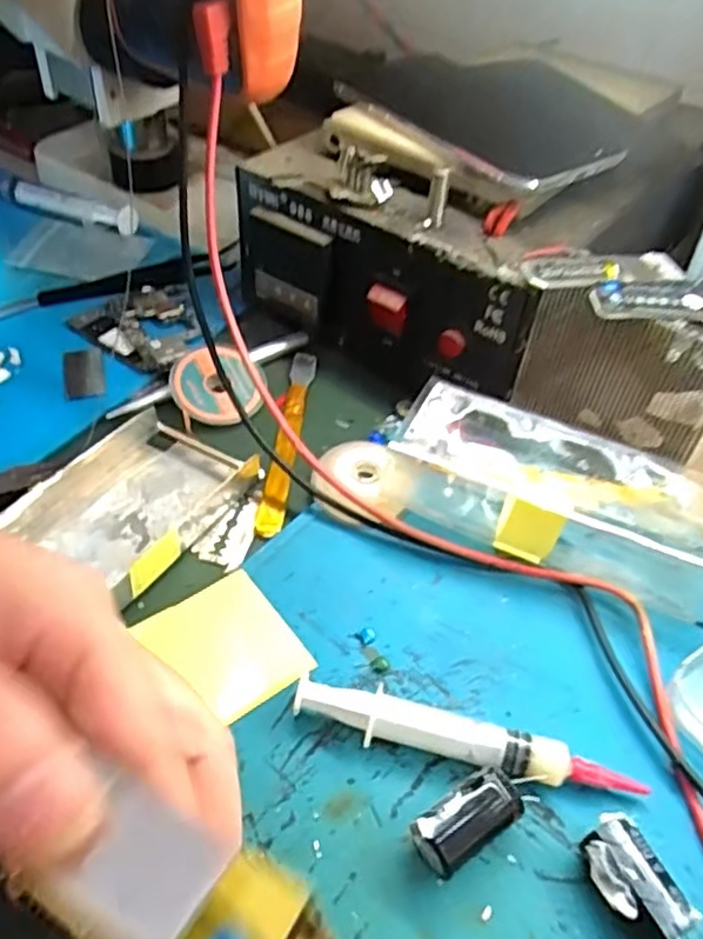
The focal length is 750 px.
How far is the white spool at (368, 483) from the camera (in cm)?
32.3
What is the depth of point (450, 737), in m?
0.239
